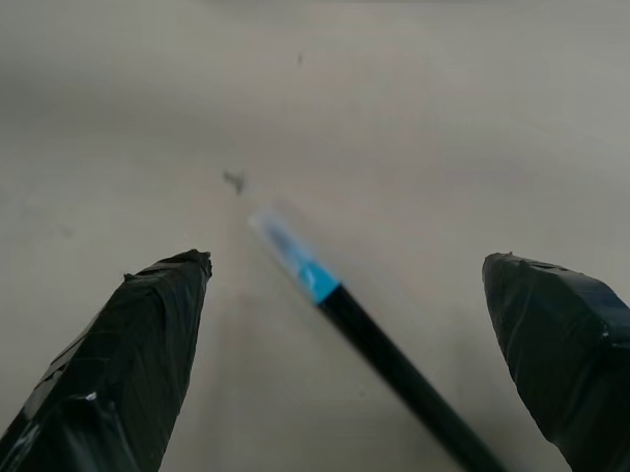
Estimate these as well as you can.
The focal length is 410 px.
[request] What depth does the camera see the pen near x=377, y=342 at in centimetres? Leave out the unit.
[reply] 13.2
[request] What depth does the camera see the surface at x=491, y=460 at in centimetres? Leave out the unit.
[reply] 12.5
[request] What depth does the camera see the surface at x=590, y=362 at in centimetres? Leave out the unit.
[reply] 6.4
